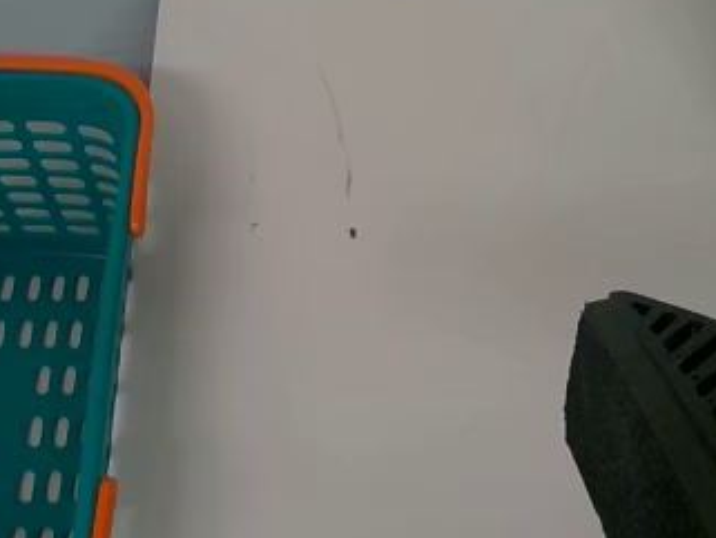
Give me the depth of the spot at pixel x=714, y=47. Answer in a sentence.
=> Looking through the camera, the spot at pixel x=714, y=47 is about 585 millimeters away.
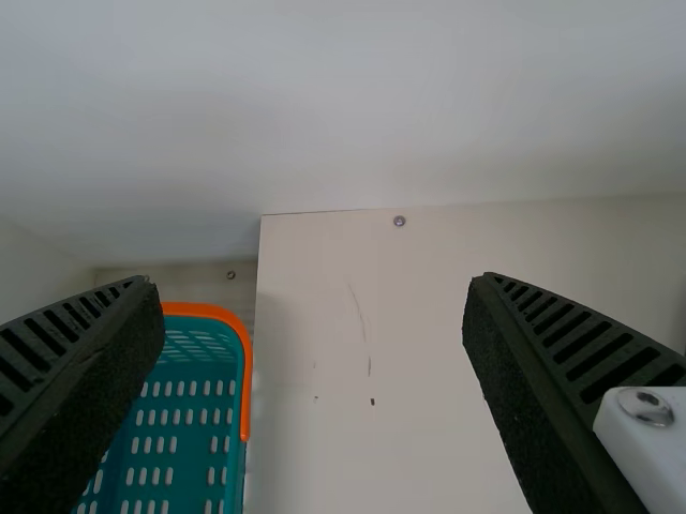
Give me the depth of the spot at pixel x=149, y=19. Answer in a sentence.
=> Looking through the camera, the spot at pixel x=149, y=19 is about 302 millimeters away.
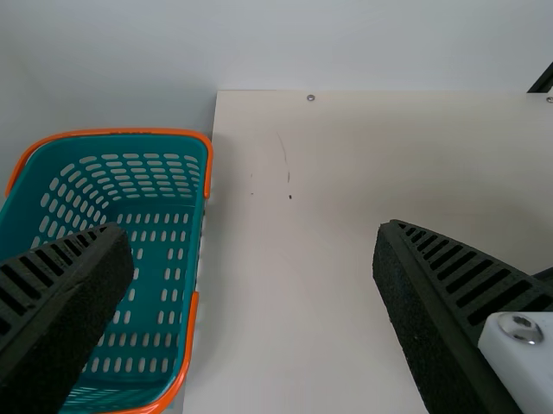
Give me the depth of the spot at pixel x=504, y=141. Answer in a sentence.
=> Looking through the camera, the spot at pixel x=504, y=141 is about 561 millimeters away.
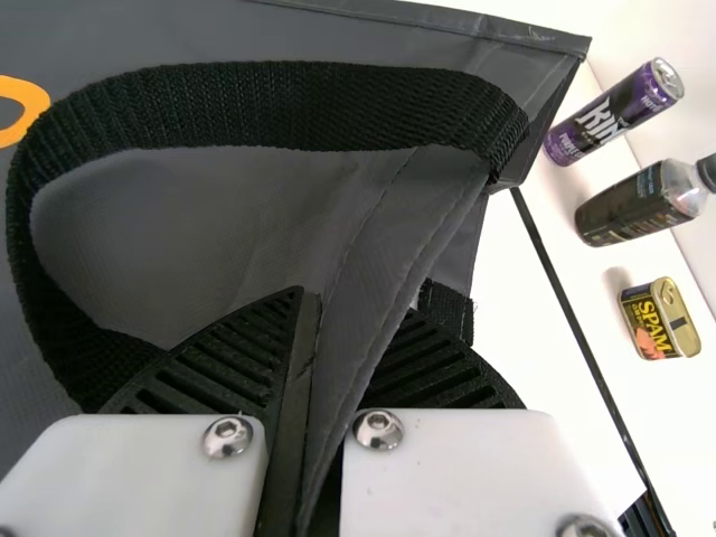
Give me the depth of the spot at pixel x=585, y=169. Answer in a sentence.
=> Looking through the camera, the spot at pixel x=585, y=169 is about 627 millimeters away.
